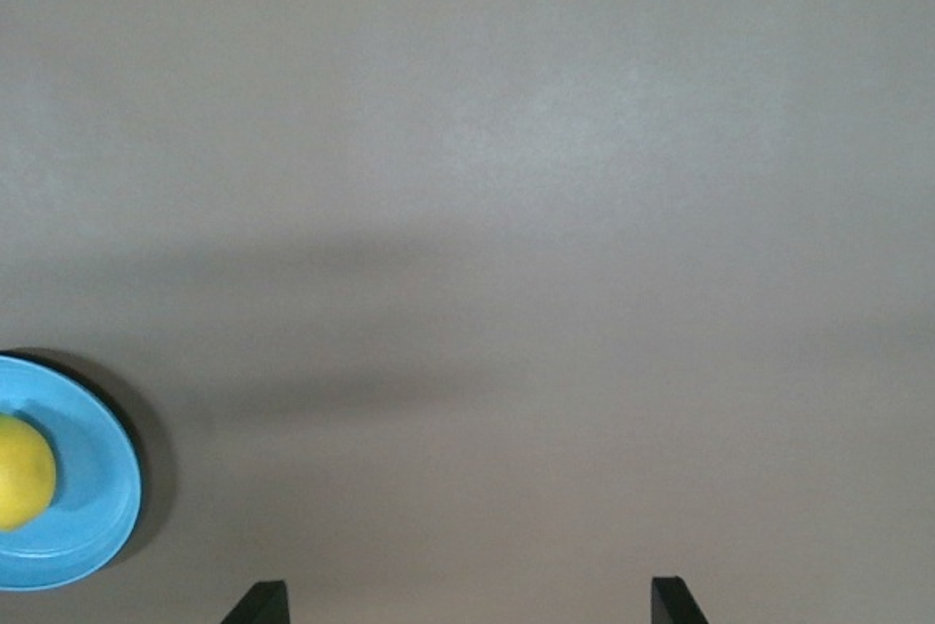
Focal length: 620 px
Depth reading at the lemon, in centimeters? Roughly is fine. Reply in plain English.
The depth is 45 cm.
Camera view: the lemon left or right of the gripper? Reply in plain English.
From what I can see, left.
